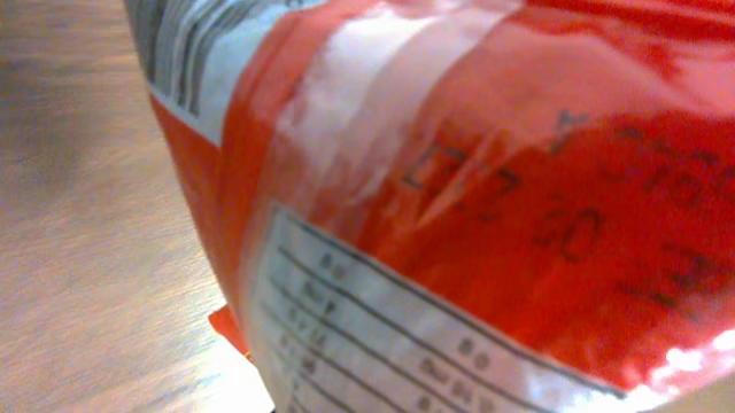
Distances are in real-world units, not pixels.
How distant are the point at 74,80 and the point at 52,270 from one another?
80 millimetres

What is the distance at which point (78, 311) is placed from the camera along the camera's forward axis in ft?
0.528

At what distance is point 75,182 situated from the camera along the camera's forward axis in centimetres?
15.7

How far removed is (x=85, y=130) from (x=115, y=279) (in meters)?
0.067

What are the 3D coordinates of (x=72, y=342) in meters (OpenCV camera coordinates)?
(-0.127, 0.060, 0.161)

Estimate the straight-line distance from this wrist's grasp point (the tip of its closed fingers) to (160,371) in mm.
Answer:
143

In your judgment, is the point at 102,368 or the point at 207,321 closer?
the point at 102,368

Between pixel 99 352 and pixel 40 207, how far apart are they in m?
0.069

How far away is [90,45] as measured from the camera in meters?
0.156

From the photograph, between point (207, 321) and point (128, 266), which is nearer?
point (128, 266)

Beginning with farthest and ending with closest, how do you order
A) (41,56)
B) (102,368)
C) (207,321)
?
(207,321)
(102,368)
(41,56)

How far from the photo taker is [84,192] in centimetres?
15.9

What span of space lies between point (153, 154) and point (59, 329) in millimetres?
85

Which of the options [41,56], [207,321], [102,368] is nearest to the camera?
[41,56]

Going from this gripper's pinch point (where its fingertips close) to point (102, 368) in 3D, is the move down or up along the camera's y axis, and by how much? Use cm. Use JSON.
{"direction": "down", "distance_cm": 4.0}

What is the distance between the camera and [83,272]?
0.528ft

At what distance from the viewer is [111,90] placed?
16.2cm

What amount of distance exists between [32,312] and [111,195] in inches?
2.18

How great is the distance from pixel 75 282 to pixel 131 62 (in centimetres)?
10.0

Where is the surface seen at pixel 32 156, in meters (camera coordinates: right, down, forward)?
(-0.133, -0.019, 0.148)

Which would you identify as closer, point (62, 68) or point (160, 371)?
point (62, 68)

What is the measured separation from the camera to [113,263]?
0.550 feet

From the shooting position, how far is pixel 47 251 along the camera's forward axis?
15.3 cm

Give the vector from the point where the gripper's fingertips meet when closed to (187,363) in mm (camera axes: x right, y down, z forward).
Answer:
(-91, 47, 97)

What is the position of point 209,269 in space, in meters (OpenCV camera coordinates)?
(-0.081, 0.034, 0.195)

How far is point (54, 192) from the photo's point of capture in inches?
6.01
